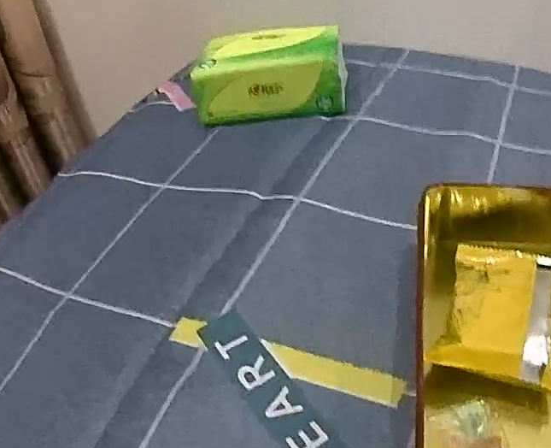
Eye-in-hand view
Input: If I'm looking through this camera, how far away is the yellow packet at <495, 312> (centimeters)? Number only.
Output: 25.2
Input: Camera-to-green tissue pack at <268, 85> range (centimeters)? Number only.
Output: 45.9
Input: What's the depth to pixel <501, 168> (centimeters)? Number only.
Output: 38.0
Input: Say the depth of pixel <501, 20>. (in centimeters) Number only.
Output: 50.3
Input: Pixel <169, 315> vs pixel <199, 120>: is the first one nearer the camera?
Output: Yes.
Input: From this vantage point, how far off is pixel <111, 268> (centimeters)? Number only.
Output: 36.0
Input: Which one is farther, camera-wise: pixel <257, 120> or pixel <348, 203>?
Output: pixel <257, 120>
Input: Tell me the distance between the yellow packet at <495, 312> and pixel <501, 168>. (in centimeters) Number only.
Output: 16.7
